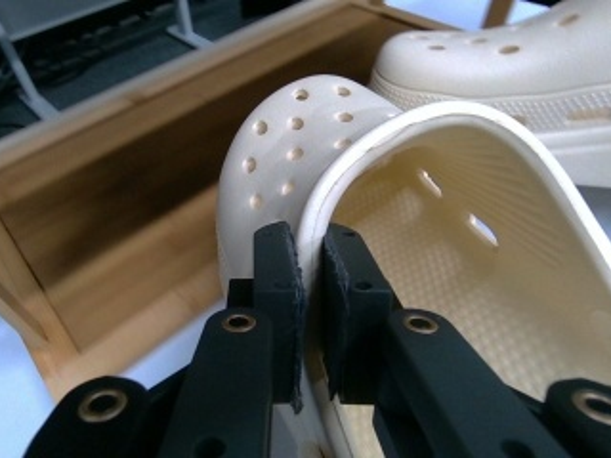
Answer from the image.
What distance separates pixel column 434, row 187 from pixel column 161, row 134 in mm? 229 mm
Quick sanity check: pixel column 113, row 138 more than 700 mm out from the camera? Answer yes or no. No
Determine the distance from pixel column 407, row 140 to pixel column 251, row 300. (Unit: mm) 69 mm
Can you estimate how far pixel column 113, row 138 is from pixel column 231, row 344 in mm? 315 mm
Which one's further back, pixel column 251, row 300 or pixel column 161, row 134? Pixel column 161, row 134
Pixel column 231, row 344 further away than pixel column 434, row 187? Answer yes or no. No
